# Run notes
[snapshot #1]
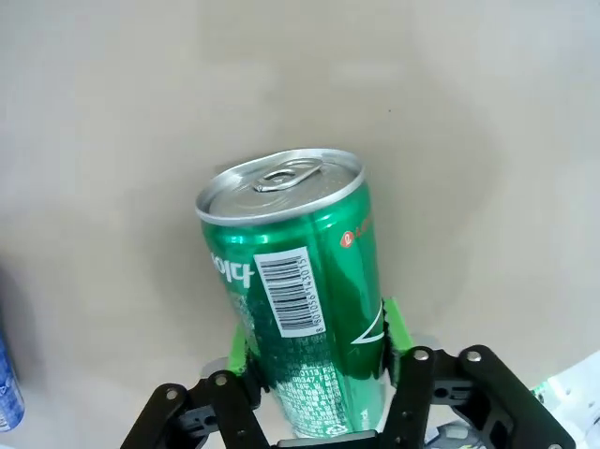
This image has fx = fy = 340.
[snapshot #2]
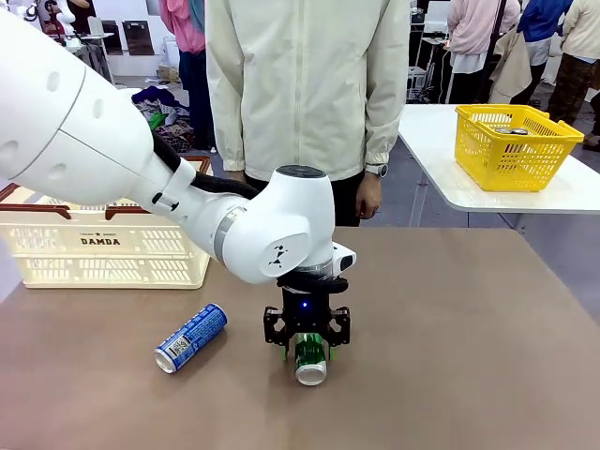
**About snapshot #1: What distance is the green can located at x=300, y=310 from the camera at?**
9.4 centimeters.

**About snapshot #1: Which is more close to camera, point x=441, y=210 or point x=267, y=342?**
Point x=267, y=342.

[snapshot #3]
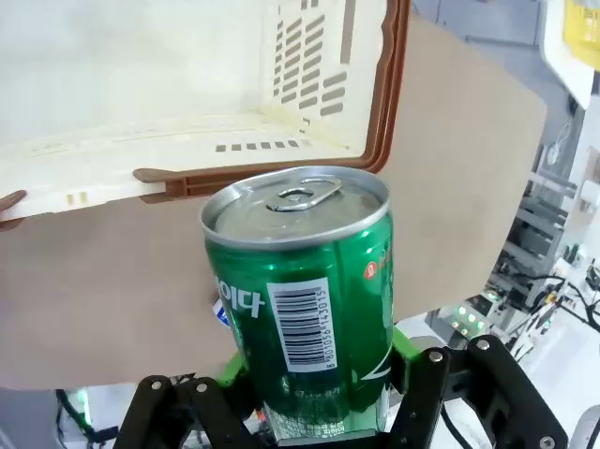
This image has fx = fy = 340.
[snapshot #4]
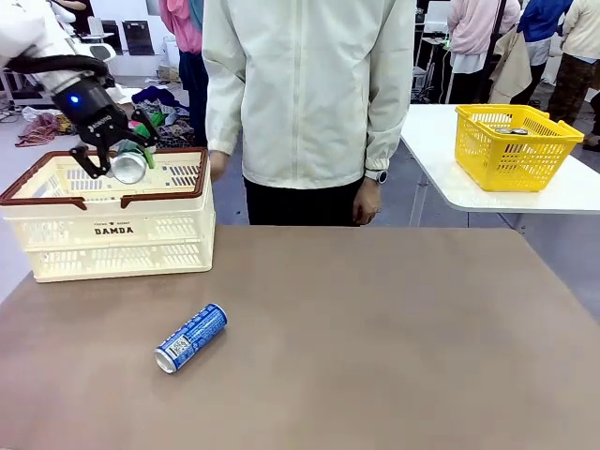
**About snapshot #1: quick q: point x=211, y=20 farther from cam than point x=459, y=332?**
No.

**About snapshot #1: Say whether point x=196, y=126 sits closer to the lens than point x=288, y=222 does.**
No.

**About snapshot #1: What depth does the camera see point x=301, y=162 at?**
11.4 centimeters.

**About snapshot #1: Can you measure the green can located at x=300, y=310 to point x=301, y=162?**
5.0 centimeters.

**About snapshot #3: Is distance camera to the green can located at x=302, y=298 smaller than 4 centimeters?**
No.

